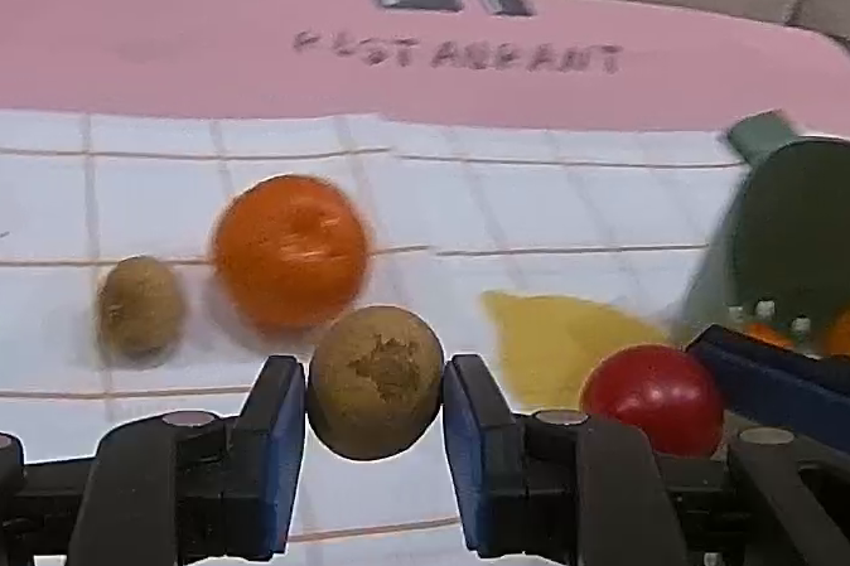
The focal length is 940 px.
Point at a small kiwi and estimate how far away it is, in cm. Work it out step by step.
Location: (138, 295)
Opposite edges: (141, 256), (141, 359)
Apparent size = 359 - 256 = 103 px
True size ≈ 3.0 cm
Distance = focal length · true size / apparent size = 940 · 3.0 / 103 = 27.4 cm
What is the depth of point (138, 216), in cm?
30.8
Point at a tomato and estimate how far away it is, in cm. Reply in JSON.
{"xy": [663, 392], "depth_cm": 16.9}
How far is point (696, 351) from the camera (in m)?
0.181
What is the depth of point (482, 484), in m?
0.102
